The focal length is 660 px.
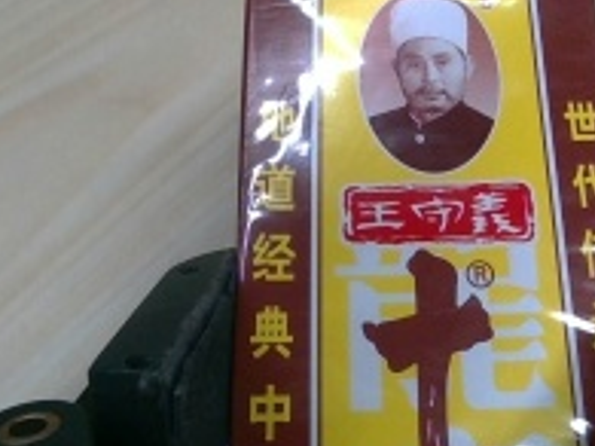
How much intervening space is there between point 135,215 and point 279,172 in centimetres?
8.1

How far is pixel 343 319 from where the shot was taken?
0.08 metres

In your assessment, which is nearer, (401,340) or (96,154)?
(401,340)

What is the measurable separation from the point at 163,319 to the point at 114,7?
13.8 centimetres

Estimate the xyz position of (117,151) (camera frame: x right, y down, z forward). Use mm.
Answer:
(-43, -17, 170)

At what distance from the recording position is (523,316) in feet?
0.26

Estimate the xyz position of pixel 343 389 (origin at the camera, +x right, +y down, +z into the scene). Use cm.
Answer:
(0.6, 2.0, 7.8)

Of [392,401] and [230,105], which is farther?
[230,105]

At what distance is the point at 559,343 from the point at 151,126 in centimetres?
12.2

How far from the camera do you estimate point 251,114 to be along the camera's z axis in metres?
0.09

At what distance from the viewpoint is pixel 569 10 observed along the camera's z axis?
0.308 ft

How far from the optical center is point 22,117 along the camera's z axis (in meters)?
0.18

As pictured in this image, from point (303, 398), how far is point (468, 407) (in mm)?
20

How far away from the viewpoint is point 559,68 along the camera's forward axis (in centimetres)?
9.1

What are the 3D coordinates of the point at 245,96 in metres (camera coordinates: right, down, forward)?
(-0.007, -0.017, 0.094)

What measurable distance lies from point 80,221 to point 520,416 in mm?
118

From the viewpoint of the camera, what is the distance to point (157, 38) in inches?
7.25

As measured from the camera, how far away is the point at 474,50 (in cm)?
9.3

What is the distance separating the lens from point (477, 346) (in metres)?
0.08

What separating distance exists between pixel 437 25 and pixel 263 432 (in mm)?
60

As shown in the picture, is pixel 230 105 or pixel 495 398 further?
pixel 230 105
